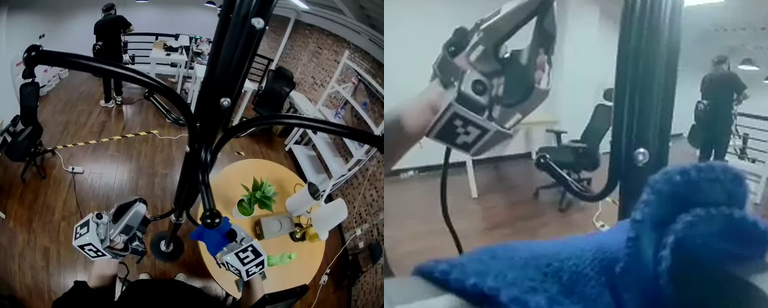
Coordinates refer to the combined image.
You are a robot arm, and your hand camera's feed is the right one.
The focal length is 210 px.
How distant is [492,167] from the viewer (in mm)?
3256

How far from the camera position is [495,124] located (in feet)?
0.808

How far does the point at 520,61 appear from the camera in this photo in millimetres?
242

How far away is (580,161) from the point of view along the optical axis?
7.059 feet

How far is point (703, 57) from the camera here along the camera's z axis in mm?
3922

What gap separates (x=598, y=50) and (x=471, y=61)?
3.512 meters

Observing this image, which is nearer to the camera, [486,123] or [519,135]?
[486,123]

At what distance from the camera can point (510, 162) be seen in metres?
3.432

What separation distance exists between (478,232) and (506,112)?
6.408 feet

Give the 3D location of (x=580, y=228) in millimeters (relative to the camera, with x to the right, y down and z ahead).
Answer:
(16, 656, 1901)

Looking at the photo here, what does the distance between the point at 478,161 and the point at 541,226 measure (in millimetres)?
1831

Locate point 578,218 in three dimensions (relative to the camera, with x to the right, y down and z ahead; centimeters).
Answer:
(1.0, 60.2, 206.9)

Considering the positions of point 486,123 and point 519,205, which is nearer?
point 486,123

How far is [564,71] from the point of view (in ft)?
10.697

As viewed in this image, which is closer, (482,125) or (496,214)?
(482,125)

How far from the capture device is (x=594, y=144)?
218.0 centimetres

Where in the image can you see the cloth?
(638, 271)

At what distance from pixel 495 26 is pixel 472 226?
210.4cm
